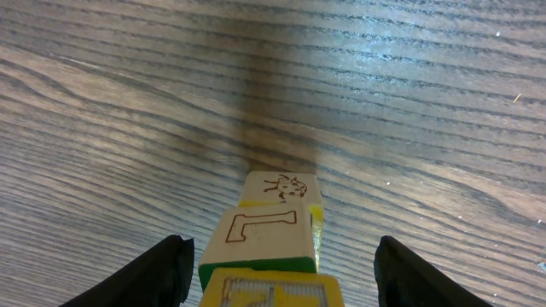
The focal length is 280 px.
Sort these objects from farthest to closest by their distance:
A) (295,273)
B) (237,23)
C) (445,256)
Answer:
(445,256)
(237,23)
(295,273)

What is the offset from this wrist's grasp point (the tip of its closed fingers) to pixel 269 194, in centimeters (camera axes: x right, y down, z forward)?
(-0.1, -1.9, 0.7)

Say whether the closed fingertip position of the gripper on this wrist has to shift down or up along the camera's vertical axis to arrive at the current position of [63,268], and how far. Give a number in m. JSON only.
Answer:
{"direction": "down", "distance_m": 0.026}

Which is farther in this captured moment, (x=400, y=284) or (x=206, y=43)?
(x=206, y=43)

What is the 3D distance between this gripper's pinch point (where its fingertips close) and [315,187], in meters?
0.031

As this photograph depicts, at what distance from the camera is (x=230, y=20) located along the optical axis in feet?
0.356

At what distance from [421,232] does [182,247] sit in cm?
10.6

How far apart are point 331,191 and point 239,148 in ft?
0.149

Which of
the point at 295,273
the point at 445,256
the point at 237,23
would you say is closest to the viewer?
the point at 295,273

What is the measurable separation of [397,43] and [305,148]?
55mm

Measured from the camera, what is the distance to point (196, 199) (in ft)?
0.426

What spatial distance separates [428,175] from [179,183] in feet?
0.367

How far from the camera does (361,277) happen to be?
0.448 feet

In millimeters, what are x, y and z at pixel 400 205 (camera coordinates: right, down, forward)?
(57, 24, 125)

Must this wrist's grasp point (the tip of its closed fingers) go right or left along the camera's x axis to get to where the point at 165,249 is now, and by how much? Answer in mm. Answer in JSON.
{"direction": "left", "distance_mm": 31}

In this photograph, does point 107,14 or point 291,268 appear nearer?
point 291,268

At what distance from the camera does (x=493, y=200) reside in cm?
12.2

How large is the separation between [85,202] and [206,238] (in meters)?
0.061

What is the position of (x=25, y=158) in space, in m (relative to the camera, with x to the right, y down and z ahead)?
(-0.117, 0.002, 0.129)

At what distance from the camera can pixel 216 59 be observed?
0.369 ft

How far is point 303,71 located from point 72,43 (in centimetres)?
9.6

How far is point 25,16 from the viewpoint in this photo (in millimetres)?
112

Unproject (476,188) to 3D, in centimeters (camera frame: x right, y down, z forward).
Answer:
(8.9, 1.5, 12.1)

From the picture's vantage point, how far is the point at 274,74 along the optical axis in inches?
4.45

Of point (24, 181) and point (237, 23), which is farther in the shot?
point (24, 181)

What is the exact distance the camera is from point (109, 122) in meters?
0.122

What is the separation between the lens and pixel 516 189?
120mm
